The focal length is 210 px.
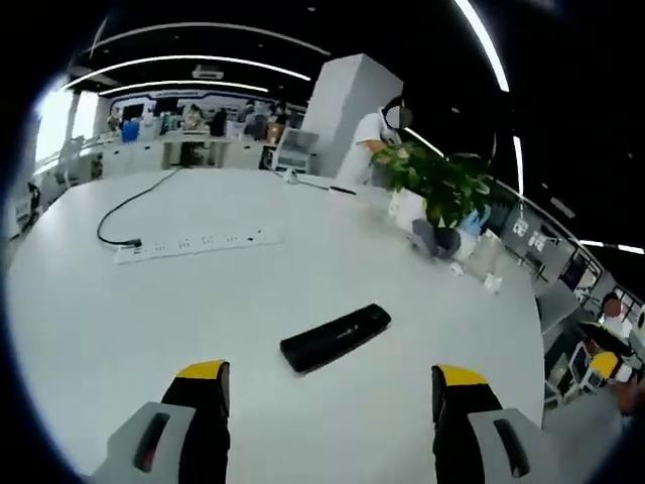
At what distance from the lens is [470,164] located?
49.9 centimetres

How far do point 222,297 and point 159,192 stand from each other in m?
0.44

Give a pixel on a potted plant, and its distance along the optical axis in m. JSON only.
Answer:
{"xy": [441, 189], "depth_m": 0.519}

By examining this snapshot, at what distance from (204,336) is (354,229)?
428 millimetres

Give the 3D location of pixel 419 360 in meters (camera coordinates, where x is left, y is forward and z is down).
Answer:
(-0.108, 0.233, 0.127)

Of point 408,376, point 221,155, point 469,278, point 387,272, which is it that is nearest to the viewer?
point 408,376

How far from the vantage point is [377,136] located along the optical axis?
108.6cm

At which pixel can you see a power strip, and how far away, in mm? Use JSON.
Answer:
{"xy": [196, 244], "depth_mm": 292}

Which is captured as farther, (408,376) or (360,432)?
(408,376)

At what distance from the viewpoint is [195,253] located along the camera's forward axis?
0.27m

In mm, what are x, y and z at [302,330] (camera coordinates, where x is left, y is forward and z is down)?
(35, 229, 79)

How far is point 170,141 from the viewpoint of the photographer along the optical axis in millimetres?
1595

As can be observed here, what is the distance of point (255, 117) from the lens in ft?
8.12

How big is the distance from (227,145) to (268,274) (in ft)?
8.02

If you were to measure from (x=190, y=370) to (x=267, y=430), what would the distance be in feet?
0.31

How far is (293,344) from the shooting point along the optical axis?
19.6 centimetres

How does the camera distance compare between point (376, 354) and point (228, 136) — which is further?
point (228, 136)

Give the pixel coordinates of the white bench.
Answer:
(121, 313)

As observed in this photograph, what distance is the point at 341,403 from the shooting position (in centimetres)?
16.5

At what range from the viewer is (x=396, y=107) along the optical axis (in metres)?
1.08
